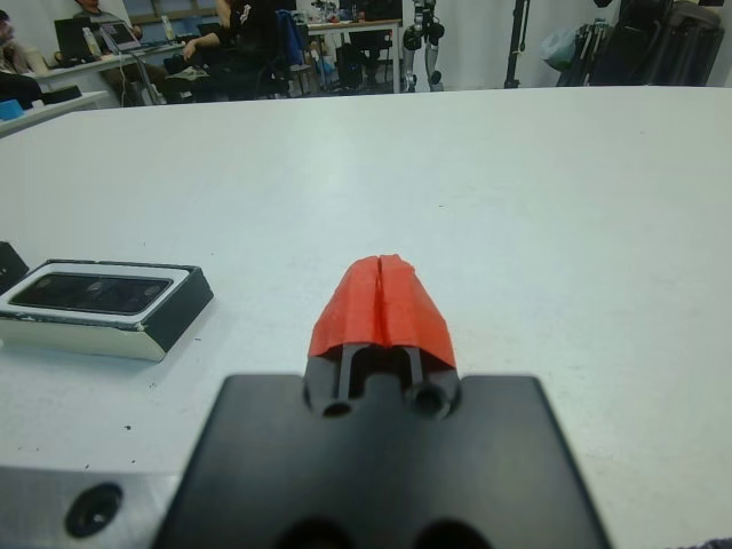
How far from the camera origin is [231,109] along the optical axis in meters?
0.66

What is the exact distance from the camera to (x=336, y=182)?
0.33 metres

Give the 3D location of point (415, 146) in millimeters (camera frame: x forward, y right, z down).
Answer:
(399, 45, -175)

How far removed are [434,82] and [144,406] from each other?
2629mm

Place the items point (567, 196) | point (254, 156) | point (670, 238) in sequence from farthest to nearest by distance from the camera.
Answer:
point (254, 156), point (567, 196), point (670, 238)

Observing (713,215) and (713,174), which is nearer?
(713,215)

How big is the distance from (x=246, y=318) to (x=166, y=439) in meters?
0.07

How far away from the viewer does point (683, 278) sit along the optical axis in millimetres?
178

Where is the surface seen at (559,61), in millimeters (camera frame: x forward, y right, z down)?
(2171, 1175, -1512)

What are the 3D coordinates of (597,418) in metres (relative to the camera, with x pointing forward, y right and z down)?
(0.120, 0.078, 0.043)

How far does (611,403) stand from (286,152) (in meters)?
0.41

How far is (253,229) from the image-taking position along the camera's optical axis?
26.0 cm

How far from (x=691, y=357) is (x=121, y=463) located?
223mm

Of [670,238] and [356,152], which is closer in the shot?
[670,238]

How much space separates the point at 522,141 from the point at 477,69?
276.8 centimetres

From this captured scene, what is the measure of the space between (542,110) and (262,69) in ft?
6.97

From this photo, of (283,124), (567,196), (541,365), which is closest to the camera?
(541,365)

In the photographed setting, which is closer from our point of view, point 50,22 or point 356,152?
point 356,152

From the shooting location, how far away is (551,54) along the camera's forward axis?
2.19 m

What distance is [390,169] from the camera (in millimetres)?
343

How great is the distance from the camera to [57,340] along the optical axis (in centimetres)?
16.4

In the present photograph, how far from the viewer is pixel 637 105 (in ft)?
1.56

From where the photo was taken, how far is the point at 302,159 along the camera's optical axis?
39.3 cm
